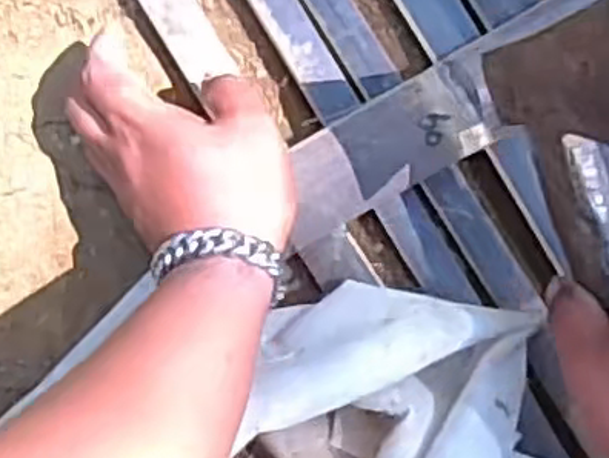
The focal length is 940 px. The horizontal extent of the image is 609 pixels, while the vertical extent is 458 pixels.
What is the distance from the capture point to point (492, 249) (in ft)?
1.752

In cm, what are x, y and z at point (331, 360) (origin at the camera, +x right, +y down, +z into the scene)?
(1.1, 6.2, 46.2)

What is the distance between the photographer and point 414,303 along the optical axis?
0.491m

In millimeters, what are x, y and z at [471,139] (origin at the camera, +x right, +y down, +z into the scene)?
(86, -48, 516)

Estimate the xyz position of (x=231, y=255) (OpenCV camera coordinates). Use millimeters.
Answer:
(-32, 11, 408)

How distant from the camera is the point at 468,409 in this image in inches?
18.73

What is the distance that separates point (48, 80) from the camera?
0.519 m

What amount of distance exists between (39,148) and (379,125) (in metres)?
0.187

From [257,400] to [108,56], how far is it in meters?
0.179

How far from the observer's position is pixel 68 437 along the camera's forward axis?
0.996 feet

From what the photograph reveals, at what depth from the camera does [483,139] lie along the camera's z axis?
517 mm

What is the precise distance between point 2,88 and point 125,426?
0.882 ft

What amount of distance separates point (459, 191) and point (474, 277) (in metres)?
0.048

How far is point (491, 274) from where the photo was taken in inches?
21.09

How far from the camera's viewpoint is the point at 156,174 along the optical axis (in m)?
0.425

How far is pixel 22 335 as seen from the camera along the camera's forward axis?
51.5 centimetres
